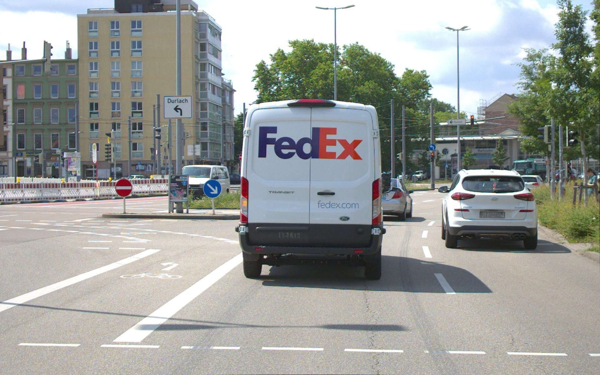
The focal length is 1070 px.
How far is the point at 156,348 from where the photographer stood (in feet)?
30.7

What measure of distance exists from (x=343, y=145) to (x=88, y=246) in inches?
319

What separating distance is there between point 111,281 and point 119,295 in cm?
180

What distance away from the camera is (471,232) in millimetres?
21137

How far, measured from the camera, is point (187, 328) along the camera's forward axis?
34.7 feet

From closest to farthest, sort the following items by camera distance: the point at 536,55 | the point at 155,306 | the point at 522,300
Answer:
the point at 155,306
the point at 522,300
the point at 536,55

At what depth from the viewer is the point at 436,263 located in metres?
18.5

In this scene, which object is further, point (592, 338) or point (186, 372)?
point (592, 338)

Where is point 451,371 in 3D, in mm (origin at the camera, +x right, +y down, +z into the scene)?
(1207, 1472, 8448)

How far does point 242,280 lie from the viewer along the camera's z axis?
50.0ft

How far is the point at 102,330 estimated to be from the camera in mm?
10328

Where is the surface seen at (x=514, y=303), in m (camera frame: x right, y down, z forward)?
(2.63, 1.45, 13.01)

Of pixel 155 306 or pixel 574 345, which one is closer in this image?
pixel 574 345

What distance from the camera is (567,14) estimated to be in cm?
2708

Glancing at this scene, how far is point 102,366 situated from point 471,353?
3.19 m

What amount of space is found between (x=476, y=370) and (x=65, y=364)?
3.26 meters

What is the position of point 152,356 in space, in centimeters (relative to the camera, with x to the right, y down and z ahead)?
(-121, 143, 892)

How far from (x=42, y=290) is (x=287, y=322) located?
3.98 metres

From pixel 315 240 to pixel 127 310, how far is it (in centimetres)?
316

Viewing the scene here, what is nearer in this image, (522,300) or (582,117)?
(522,300)

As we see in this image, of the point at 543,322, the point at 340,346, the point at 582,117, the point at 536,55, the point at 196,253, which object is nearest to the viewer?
the point at 340,346

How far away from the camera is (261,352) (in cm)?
914

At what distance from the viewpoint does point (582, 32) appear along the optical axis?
2723 cm
